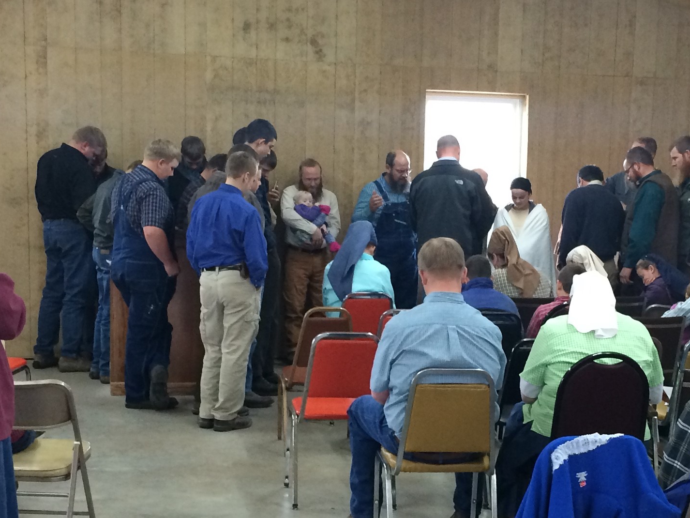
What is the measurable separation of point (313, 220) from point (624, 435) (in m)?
5.73

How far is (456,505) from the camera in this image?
500 centimetres

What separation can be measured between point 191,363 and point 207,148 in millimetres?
3112

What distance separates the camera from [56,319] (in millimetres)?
9628

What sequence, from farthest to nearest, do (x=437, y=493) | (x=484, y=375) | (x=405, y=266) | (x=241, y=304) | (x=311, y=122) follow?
(x=311, y=122)
(x=405, y=266)
(x=241, y=304)
(x=437, y=493)
(x=484, y=375)

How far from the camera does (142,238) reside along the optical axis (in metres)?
7.35

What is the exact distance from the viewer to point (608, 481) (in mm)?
2973

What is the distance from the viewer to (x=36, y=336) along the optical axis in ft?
32.4

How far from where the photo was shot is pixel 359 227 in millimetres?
7581

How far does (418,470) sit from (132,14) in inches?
261

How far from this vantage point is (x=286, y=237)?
8.46 meters

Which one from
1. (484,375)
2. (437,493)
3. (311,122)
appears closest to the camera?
(484,375)

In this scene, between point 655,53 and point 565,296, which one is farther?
point 655,53

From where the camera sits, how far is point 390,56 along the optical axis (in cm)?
1063

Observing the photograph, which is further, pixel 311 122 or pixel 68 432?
pixel 311 122

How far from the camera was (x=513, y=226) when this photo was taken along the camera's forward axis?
8094mm

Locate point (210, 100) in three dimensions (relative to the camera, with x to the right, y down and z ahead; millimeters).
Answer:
(-1102, -1291, 10279)

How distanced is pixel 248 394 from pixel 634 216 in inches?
110

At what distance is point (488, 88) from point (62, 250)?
3.95m

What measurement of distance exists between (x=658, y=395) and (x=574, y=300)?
51 centimetres

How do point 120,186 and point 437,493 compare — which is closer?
point 437,493

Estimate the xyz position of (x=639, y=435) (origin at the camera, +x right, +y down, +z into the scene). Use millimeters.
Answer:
(1066, 637, 4284)

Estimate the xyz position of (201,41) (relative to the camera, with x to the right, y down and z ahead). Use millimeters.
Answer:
(-1165, -1765, 10269)
